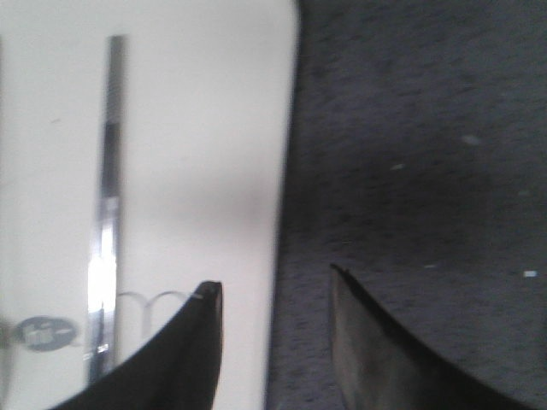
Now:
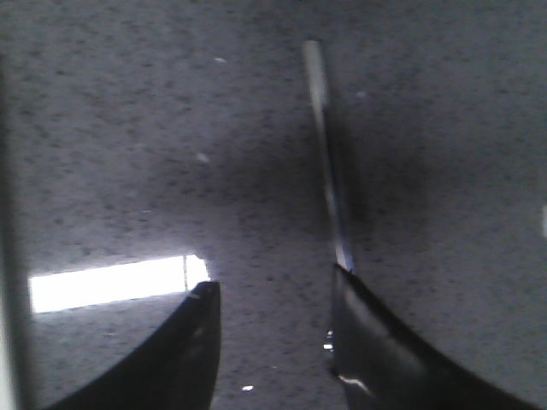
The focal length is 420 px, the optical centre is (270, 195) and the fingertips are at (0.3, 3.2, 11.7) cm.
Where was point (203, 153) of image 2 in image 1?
[474, 135]
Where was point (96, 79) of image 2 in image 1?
[388, 48]
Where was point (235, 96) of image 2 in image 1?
[518, 82]
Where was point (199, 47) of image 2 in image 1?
[493, 27]
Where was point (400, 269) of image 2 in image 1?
out of view
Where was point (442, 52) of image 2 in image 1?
out of view
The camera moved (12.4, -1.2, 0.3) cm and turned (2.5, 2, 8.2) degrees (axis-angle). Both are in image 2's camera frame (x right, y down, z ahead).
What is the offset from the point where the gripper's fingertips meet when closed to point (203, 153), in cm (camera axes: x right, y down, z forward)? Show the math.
In image 1: (474, 135)
Lens distortion: small
With the camera's turn undone = (474, 135) rotated by (-2.5, -2, -8.2) degrees = (446, 128)
Shift in x = 446 - 203 = 243 px
Pixels from centre = 446 - 270 = 176 px
Depth = (focal length * move right - pixels from centre * move ahead) / shift = (420 * 12.4 - 176 * 0.3) / 243 = (5208 - 52.8) / 243 = 5155.2 / 243 = 21.2 cm
Right of the camera = (x - centre x) * depth / focal length = (203 - 270) * 21.2 / 420 = -3.4 cm
Down from the camera = (y - centre y) * depth / focal length = (153 - 195) * 21.2 / 420 = -2.1 cm
From the fingertips = (right, down, depth) - fingertips = (-3.4, -2.1, 21.2) - (0.3, 3.2, 11.7) = (-3.7, -5.3, 9.5) cm
Would the fingertips close on that exact spot? no
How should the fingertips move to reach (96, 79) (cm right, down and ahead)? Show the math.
In image 1: (388, 48)
Lens distortion: small
With the camera's turn undone = (388, 48) rotated by (-2.5, -2, -8.2) degrees = (350, 55)
Shift in x = 350 - 96 = 254 px
Pixels from centre = 350 - 270 = 80 px
Depth = (focal length * move right - pixels from centre * move ahead) / shift = (420 * 12.4 - 80 * 0.3) / 254 = (5208 - 24) / 254 = 5184 / 254 = 20.4 cm
Right of the camera = (x - centre x) * depth / focal length = (96 - 270) * 20.4 / 420 = -8.5 cm
Down from the camera = (y - centre y) * depth / focal length = (79 - 195) * 20.4 / 420 = -5.6 cm
From the fingertips = (right, down, depth) - fingertips = (-8.5, -5.6, 20.4) - (0.3, 3.2, 11.7) = (-8.8, -8.8, 8.7) cm
Would the fingertips close on that exact spot? no
